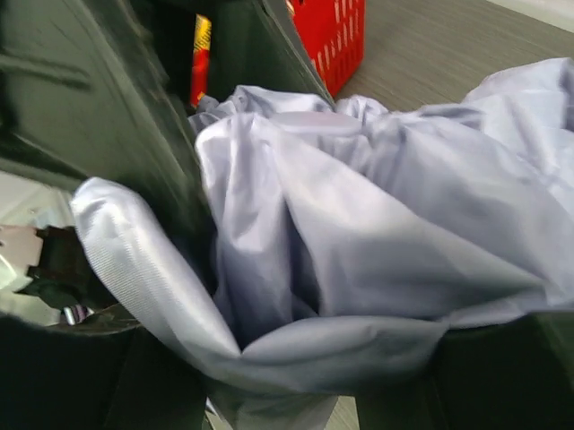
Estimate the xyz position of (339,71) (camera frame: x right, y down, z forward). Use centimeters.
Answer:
(7.7, -21.8, 53.0)

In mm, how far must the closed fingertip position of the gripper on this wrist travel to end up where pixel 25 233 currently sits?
380

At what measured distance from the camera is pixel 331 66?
505 mm

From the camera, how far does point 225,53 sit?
0.418ft

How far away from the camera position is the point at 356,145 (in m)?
0.087

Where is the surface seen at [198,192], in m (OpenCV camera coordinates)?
(-0.016, -0.004, 0.063)

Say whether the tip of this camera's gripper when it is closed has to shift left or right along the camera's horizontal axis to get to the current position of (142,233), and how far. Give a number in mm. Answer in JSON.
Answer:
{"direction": "left", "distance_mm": 22}

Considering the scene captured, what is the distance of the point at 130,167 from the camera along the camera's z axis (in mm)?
64

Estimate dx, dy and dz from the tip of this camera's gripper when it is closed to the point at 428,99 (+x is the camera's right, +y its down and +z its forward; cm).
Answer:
(20.6, -18.5, 35.8)

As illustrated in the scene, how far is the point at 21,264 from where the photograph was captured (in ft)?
1.237

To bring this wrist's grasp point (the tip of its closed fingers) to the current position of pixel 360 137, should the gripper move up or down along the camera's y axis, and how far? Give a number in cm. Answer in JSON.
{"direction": "up", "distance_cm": 3.7}

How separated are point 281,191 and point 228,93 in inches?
2.75

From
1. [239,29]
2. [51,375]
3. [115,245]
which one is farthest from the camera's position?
[239,29]

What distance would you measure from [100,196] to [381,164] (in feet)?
0.203

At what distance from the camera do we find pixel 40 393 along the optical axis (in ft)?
0.100

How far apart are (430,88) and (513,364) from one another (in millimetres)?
556

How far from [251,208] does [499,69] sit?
560 mm

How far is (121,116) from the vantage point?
0.200 feet

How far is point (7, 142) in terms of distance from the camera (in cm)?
8.6

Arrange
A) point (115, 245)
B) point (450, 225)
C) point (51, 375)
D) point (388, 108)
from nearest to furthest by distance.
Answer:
point (51, 375)
point (115, 245)
point (450, 225)
point (388, 108)

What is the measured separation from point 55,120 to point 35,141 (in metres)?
0.015

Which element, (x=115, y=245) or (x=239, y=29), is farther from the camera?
(x=239, y=29)

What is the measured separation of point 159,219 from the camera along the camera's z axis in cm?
6.4

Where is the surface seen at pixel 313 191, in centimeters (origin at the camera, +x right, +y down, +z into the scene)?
(0.6, -0.5, 7.7)

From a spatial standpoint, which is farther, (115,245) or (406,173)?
(406,173)

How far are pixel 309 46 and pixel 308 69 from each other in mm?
364

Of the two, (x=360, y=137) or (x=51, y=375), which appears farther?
(x=360, y=137)
